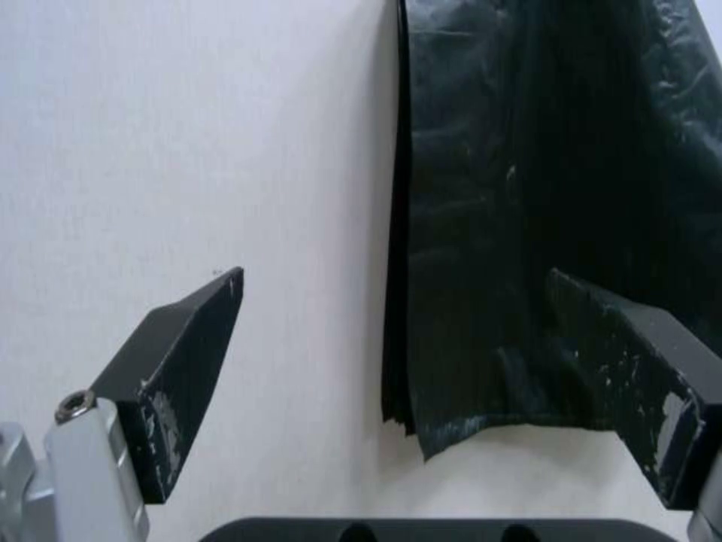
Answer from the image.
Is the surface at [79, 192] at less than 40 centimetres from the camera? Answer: Yes
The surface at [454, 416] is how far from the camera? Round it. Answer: 31 centimetres
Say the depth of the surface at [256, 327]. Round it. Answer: 33 centimetres
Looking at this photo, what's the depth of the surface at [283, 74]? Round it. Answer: 30 centimetres
